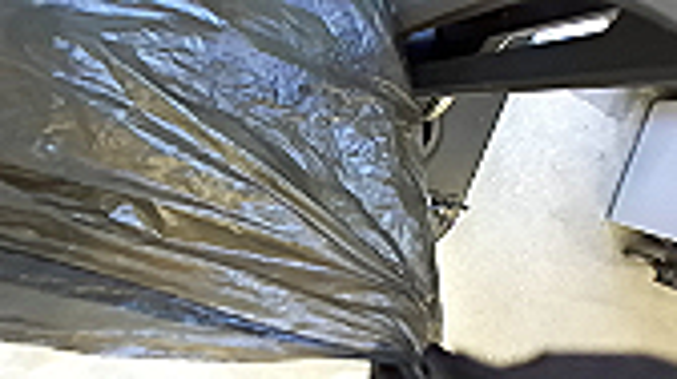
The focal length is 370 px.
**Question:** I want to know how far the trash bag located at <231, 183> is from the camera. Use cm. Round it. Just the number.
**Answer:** 12

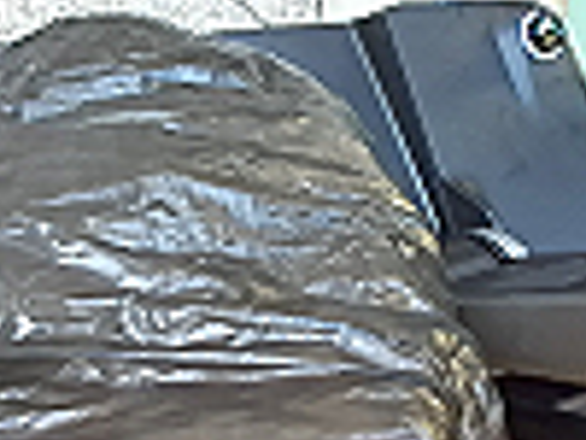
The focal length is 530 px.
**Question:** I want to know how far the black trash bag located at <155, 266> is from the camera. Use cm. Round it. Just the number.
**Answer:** 16

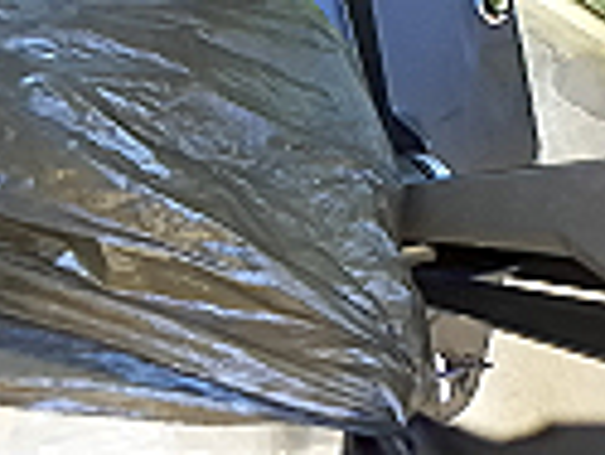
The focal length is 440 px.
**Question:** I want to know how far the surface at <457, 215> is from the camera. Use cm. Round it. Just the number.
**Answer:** 16

